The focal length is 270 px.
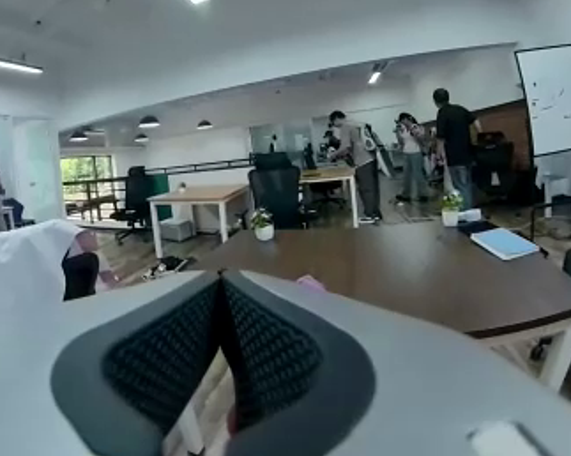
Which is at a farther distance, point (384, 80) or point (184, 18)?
point (384, 80)

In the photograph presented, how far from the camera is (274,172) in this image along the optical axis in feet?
8.594

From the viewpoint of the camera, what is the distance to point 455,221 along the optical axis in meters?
1.146

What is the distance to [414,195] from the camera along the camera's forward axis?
4.720m

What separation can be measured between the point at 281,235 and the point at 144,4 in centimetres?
407.8

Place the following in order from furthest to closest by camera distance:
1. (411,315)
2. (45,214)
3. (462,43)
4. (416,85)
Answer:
(416,85) > (45,214) > (462,43) > (411,315)

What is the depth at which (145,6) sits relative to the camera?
2.704 metres

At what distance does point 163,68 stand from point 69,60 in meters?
2.643

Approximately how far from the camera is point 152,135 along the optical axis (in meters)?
6.067

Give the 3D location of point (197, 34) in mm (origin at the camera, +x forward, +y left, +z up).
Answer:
(3126, 1253, 2864)

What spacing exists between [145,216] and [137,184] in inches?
21.45

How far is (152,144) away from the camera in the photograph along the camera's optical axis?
619.9 centimetres

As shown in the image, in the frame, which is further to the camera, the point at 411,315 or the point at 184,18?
the point at 184,18

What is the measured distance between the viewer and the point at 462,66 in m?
4.280

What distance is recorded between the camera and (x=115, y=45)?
131.23 inches

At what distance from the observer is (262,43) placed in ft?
10.015

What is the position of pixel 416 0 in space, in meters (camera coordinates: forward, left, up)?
(2.585, -1.899, 2.724)

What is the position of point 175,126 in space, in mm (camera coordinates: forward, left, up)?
(5939, 2721, 2467)

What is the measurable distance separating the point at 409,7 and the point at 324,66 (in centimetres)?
140.8

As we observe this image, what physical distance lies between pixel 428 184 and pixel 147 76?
581.4cm

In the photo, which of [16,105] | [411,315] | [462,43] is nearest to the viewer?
[411,315]

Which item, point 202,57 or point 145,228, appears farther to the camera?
point 145,228

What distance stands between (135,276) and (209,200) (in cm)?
116.9
